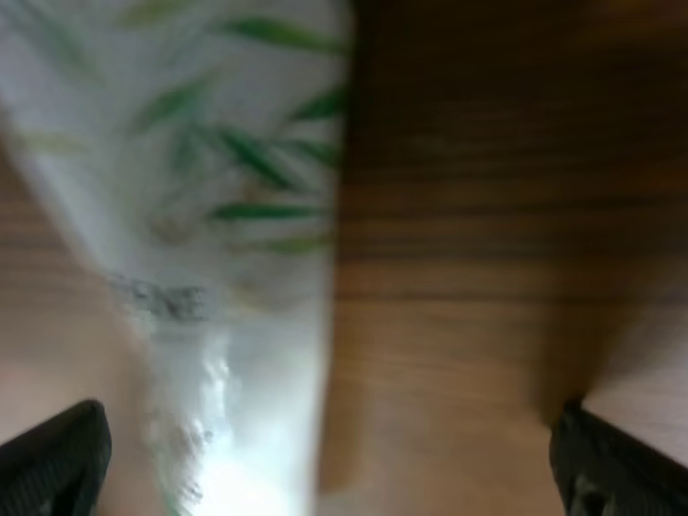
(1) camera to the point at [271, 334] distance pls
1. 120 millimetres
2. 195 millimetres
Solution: 1. 120 millimetres
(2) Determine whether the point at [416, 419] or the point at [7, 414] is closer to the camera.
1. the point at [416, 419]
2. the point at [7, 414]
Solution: 1. the point at [416, 419]
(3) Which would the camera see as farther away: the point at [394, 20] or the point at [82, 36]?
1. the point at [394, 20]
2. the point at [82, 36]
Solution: 2. the point at [82, 36]
